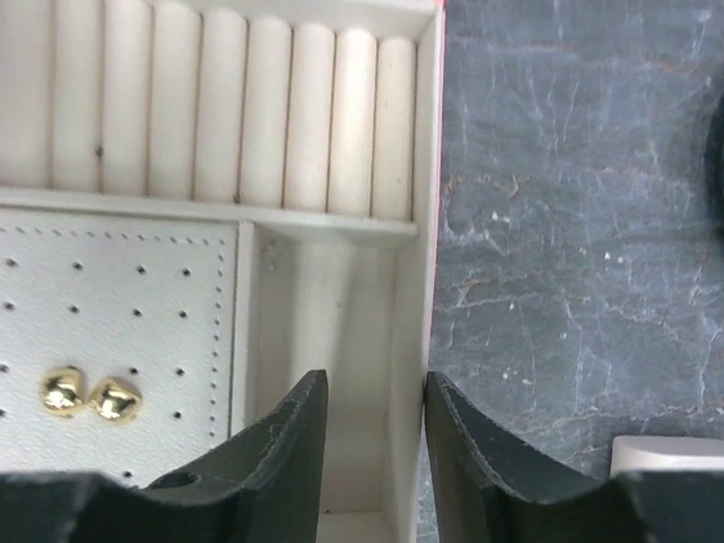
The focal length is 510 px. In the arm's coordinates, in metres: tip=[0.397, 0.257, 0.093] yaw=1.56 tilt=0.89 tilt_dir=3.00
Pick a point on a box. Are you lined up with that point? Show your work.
Box: at (209, 303)
Where the gripper would land, going straight down: (363, 370)
Gap right in the picture: about -0.047 m
Gap up in the picture: about 0.022 m
Picture right, in the arm's axes = (cos(yaw), sin(yaw)) = (cos(1.56), sin(1.56)) = (0.011, 1.000)
Picture up, in the arm's axes = (-sin(yaw), cos(yaw)) = (-1.000, 0.011)
Move = gap right * picture right + gap up * picture up = -0.047 * (0.011, 1.000) + 0.022 * (-1.000, 0.011) = (-0.023, -0.047) m
Goal = tip + move = (0.397, 0.257) + (-0.023, -0.047) = (0.374, 0.210) m
Distance to move = sqrt((-0.023)^2 + (-0.047)^2) = 0.052 m
Lined up (within 0.02 m)? 0.052 >= 0.02, so no
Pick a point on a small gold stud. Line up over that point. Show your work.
Small gold stud: at (117, 403)
Where the gripper would land, going straight down: (363, 370)
Gap right in the picture: about -0.072 m
Gap up in the picture: about -0.004 m
Picture right, in the arm's axes = (cos(yaw), sin(yaw)) = (cos(1.56), sin(1.56)) = (0.011, 1.000)
Picture up, in the arm's axes = (-sin(yaw), cos(yaw)) = (-1.000, 0.011)
Move = gap right * picture right + gap up * picture up = -0.072 * (0.011, 1.000) + (-0.004) * (-1.000, 0.011) = (0.003, -0.072) m
Goal = tip + move = (0.397, 0.257) + (0.003, -0.072) = (0.400, 0.185) m
Distance to move = sqrt(0.003^2 + (-0.072)^2) = 0.072 m
Already lined up (within 0.02 m)? 0.072 >= 0.02, so no
